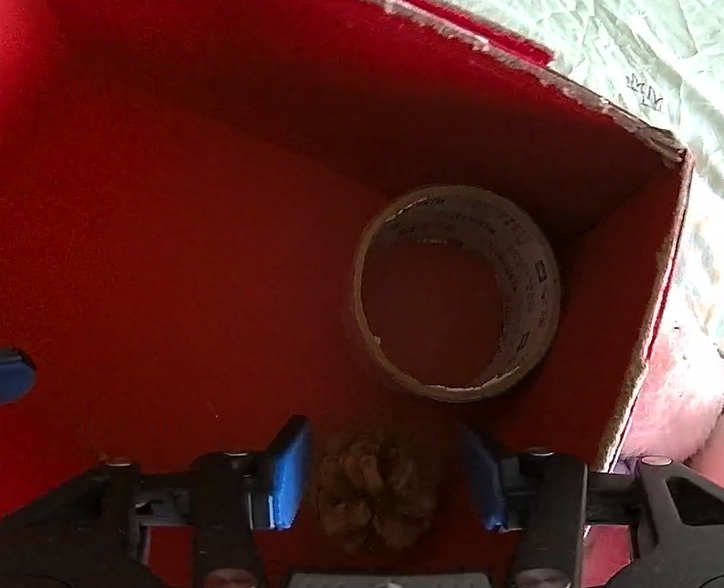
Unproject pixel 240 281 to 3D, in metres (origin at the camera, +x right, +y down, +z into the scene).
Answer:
(-0.057, -0.006, 0.249)

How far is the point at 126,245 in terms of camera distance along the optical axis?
9.83 inches

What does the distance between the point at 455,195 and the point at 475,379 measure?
0.09m

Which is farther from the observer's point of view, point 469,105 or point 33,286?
point 33,286

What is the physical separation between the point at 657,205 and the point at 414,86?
8.9cm

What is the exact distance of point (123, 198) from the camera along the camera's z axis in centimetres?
25.6

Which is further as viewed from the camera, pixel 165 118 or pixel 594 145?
pixel 165 118

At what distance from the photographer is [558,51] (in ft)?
0.98

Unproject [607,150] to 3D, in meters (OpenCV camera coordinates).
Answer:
(0.078, -0.046, 0.153)

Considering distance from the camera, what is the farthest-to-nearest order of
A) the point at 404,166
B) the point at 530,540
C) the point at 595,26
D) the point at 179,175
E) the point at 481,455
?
the point at 595,26 → the point at 179,175 → the point at 404,166 → the point at 481,455 → the point at 530,540

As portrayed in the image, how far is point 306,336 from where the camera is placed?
0.24 metres

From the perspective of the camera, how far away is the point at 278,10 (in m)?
0.16

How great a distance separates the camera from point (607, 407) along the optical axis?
12.2 cm

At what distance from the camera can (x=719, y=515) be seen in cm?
6.4

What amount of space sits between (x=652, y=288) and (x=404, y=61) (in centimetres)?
10.4

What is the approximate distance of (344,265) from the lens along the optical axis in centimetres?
25.3

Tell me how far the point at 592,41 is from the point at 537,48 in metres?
0.21

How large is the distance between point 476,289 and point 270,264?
100 millimetres

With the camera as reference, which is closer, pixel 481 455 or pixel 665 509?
pixel 665 509

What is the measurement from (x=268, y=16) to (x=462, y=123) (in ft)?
0.26

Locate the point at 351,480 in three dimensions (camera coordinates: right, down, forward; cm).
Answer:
(-0.5, 7.4, 20.2)

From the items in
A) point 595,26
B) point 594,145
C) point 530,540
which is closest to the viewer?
point 530,540

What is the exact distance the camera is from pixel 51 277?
244 millimetres
